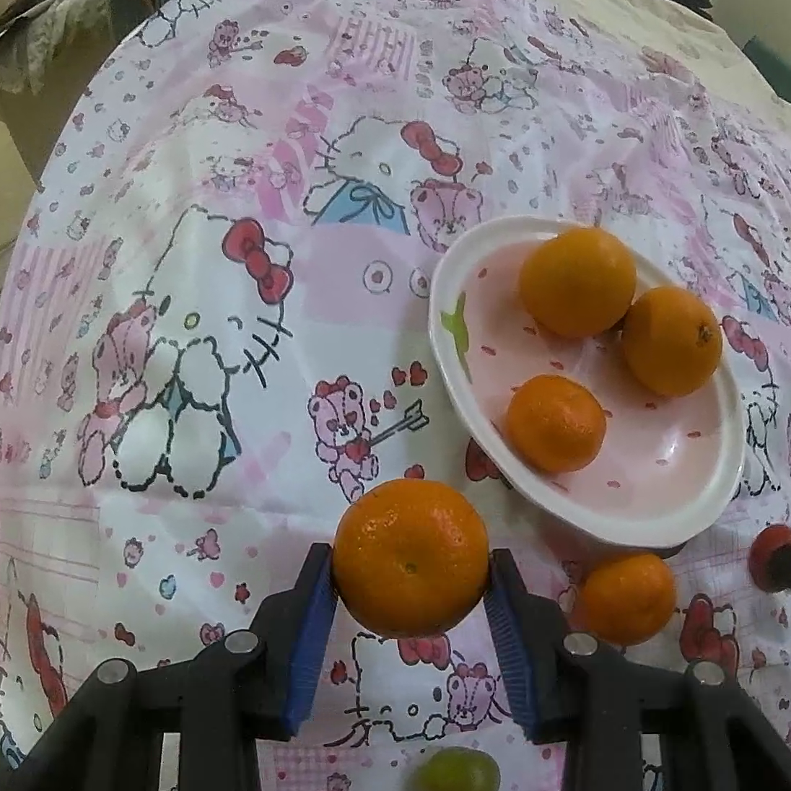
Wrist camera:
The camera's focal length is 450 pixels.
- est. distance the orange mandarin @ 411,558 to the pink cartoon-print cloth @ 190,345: 12.2 centimeters
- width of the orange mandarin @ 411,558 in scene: 3.9 centimeters
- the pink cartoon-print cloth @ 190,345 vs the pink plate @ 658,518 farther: the pink plate
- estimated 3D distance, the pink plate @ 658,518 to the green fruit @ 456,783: 14.4 centimeters
